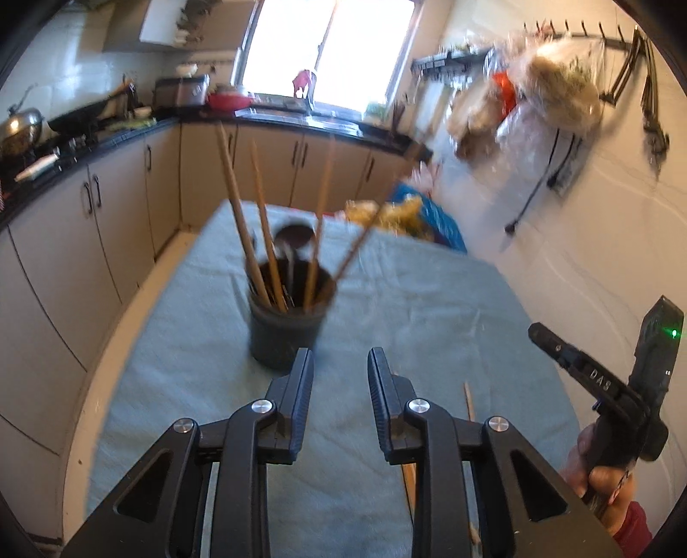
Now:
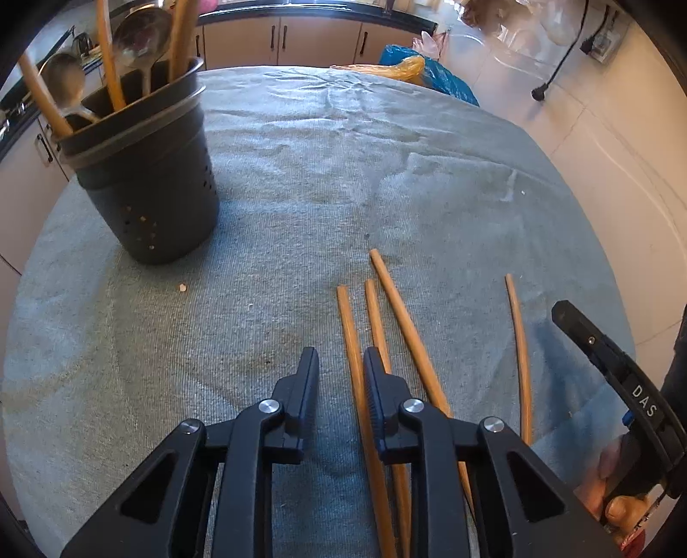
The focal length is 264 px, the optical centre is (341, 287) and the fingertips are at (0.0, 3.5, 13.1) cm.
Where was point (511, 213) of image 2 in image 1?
[472, 344]
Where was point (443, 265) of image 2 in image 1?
[429, 379]
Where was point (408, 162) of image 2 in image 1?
[411, 318]
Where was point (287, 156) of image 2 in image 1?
[344, 313]
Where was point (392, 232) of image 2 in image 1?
[403, 362]
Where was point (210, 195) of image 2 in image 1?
[309, 332]
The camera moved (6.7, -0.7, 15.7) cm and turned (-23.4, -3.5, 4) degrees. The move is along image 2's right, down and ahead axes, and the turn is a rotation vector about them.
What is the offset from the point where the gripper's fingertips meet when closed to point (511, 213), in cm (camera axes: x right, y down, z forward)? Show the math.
Match in image 1: (472, 344)
Lens distortion: too large to triangulate
Depth by eye ≈ 21.3 cm
Right of the camera ≈ 16.8 cm
Down from the camera ≈ -7.2 cm
From the fingertips = (right, down, depth) - fingertips = (16.8, -7.2, 21.3) - (0.0, 3.5, 13.1) = (16.8, -10.7, 8.2) cm
Is that point where the fingertips would close? no
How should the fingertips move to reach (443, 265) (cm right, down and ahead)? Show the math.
Match in image 1: (429, 379)
Lens distortion: small
With the camera's turn undone = (429, 379) rotated by (23.4, 3.5, -4) degrees = (445, 262)
Shift in y = 262 - 265 = -3 px, too small to triangulate
Depth by eye ≈ 16.7 cm
Right of the camera ≈ 6.9 cm
Down from the camera ≈ -1.4 cm
From the fingertips = (right, down, depth) - fingertips = (6.9, -1.4, 16.7) - (0.0, 3.5, 13.1) = (6.9, -4.9, 3.6) cm
Is that point where the fingertips would close? no
